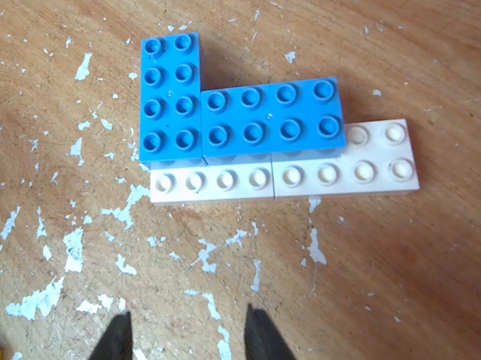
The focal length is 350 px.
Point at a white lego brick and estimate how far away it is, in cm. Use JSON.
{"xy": [375, 165], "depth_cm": 17.5}
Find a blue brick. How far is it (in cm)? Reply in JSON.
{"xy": [284, 117], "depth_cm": 16.4}
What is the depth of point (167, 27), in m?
0.24
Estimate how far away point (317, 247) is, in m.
0.18
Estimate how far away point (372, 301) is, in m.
0.17
